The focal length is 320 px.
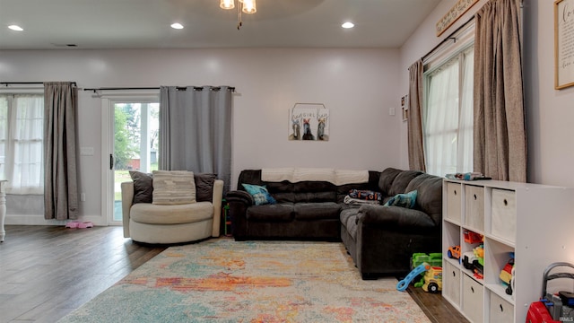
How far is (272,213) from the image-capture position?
3.94 metres

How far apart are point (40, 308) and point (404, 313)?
2488 millimetres

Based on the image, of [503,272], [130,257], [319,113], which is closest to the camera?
[503,272]

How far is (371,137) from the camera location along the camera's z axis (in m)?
4.82

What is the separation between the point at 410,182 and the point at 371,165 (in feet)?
4.88

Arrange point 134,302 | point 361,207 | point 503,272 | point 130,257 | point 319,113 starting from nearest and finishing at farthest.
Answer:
point 503,272, point 134,302, point 361,207, point 130,257, point 319,113

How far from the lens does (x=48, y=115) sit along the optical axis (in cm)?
484

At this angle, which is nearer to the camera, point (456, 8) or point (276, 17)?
point (456, 8)

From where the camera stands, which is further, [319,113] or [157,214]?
[319,113]

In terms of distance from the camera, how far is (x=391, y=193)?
384cm

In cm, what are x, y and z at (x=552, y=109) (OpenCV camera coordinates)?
(162, -32, 194)

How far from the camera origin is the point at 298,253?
11.4 feet

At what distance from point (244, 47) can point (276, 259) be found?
318 centimetres

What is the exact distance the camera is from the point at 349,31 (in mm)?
4164

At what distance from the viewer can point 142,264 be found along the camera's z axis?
10.3 ft

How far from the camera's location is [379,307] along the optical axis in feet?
7.25

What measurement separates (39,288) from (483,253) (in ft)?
10.7

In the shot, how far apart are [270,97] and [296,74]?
530 millimetres

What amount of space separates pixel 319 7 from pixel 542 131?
243 centimetres

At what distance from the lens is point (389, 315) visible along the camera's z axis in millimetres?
2092

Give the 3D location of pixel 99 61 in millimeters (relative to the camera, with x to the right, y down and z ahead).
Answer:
(-2915, -1551, 4949)

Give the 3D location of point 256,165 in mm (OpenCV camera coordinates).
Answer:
(-458, 61, 4859)

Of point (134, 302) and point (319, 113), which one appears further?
point (319, 113)
